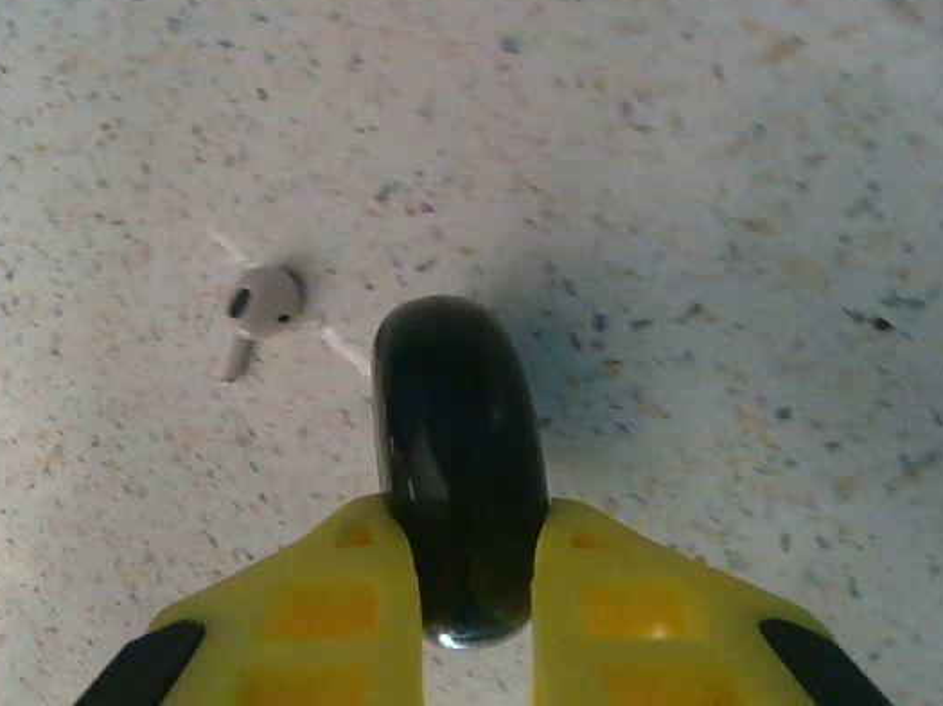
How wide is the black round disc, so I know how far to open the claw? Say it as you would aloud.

two centimetres

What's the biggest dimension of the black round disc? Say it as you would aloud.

four centimetres

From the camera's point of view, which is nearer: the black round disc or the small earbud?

the black round disc

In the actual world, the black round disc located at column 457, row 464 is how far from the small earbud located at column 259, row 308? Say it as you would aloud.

seven centimetres

